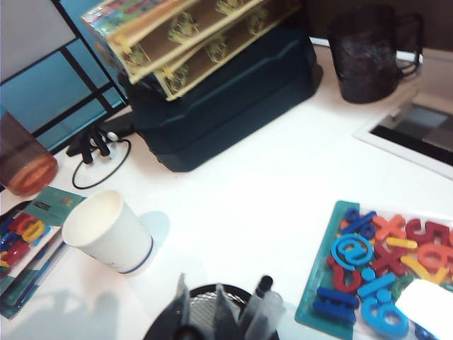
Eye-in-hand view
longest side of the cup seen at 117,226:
0.10 metres
